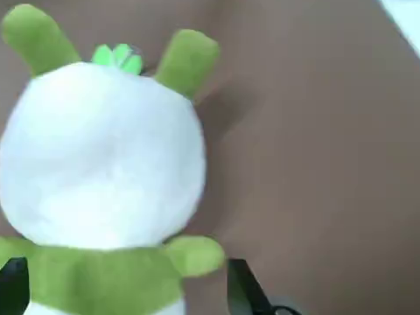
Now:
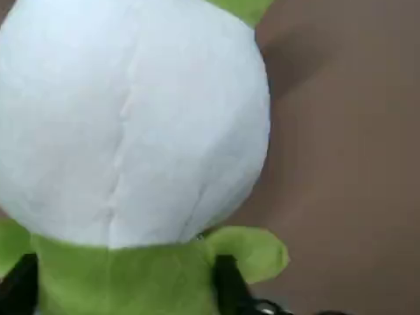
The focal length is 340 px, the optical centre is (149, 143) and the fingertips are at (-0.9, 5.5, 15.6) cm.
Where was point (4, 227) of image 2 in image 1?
[15, 242]
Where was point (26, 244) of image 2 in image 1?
[32, 252]
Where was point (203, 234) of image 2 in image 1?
[164, 242]
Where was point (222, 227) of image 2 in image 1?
[177, 237]
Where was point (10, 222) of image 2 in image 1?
[20, 238]
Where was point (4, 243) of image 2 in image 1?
[14, 253]
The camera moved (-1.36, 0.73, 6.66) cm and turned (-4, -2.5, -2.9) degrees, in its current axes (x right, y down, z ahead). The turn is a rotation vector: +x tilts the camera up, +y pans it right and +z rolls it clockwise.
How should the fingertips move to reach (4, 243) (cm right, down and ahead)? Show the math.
Same point in image 1: (14, 253)
Lens distortion: small
Without the rotation = (14, 253) rotated by (4, 2.5, 2.9) degrees = (29, 219)
Shift in x = 29 - 4 = 25 px
Pixels from centre = 29 - 149 = -120 px
Depth = (focal length * move right - pixels from centre * move ahead) / shift = (340 * (-1.36) - (-120) * 6.66) / 25 = (-462.4 - (-799.2)) / 25 = 336.8 / 25 = 13.5 cm
Right of the camera = (x - centre x) * depth / focal length = (4 - 149) * 13.5 / 340 = -5.8 cm
Down from the camera = (y - centre y) * depth / focal length = (243 - 143) * 13.5 / 340 = 4.0 cm
Offset = (right, down, depth) - fingertips = (-5.8, 4.0, 13.5) - (-0.9, 5.5, 15.6) = (-4.9, -1.5, -2.1) cm
Would closing now pinch that exact spot? maybe
